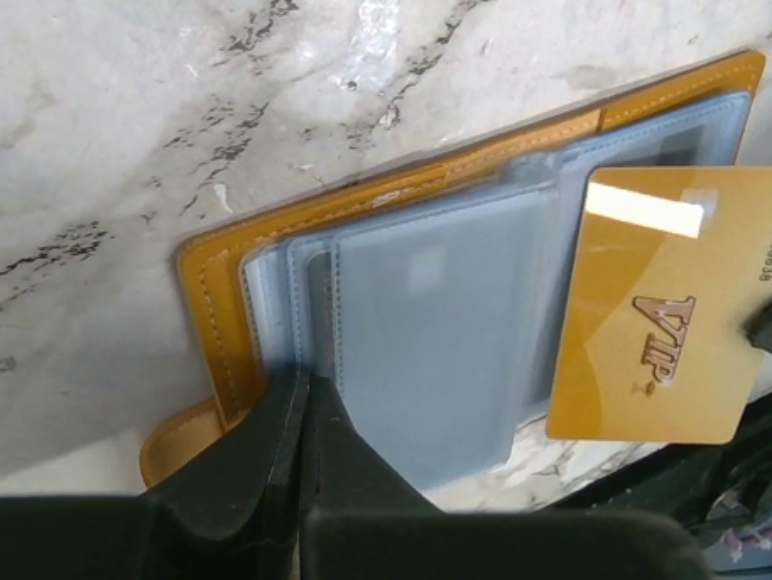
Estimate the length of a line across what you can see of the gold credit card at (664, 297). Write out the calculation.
Physical span ≈ 4.9 cm
Edge pixels: (571, 281), (755, 314)
Span in pixels = sqrt((755 - 571)^2 + (314 - 281)^2) = 187 px
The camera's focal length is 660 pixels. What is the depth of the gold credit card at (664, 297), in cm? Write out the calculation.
Distance from the camera = focal length * physical span / span in pixels = 660 * 4.9 / 187 = 17.3 cm
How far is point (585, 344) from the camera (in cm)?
18.3
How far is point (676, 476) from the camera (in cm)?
33.3
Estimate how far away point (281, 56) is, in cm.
11.2
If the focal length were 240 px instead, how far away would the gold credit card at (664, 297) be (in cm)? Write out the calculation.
Distance from the camera = focal length * physical span / span in pixels = 240 * 4.9 / 187 = 6.3 cm
